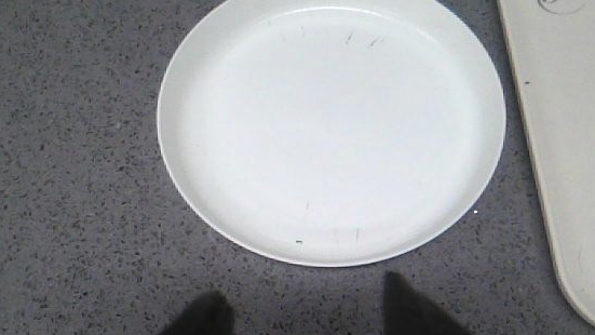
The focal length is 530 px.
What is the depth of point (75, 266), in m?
0.271
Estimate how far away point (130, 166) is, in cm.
29.4
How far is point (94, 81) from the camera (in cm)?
31.9
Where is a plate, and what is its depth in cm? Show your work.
Position in the image: (332, 114)
Opposite edges: (158, 119), (504, 119)
Span in the image = 504 - 158 = 346 px
Actual span ≈ 18.2 cm
Distance = focal length · actual span / span in the image = 530 · 18.2 / 346 = 27.9 cm
